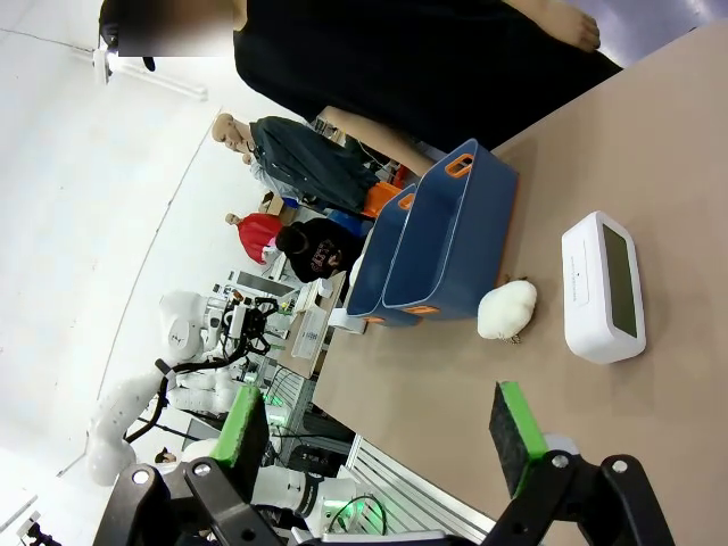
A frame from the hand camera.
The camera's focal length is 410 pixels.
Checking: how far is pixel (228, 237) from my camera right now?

485.9 cm

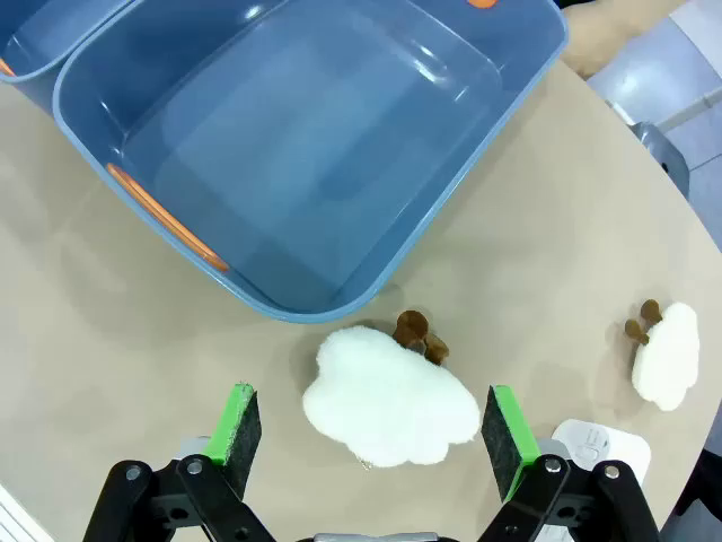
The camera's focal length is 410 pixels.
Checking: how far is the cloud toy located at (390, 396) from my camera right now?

19.7 cm

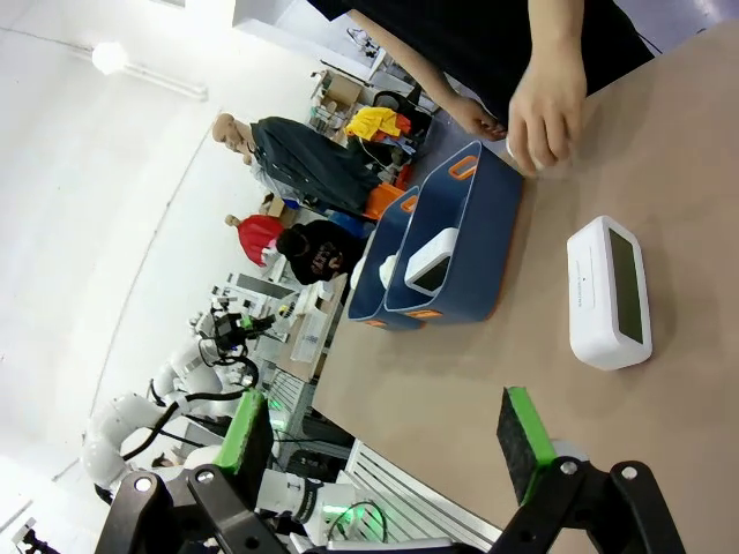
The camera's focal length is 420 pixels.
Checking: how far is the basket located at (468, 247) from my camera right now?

55.3 cm

